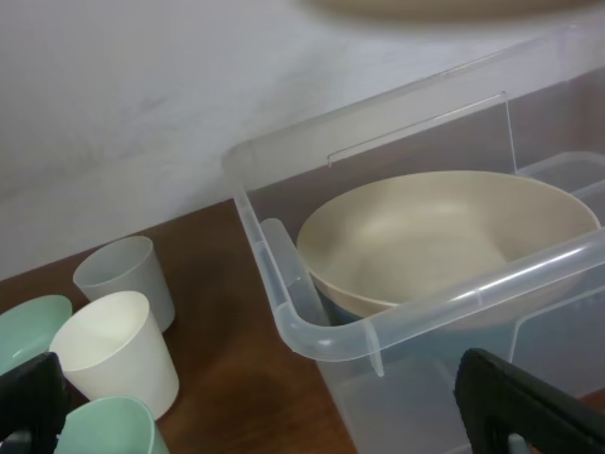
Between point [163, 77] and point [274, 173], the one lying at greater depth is point [163, 77].
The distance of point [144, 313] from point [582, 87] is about 47.2 centimeters.
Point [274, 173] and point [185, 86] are 23.6 centimeters apart.
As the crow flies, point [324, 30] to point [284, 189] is 27.6 centimeters.
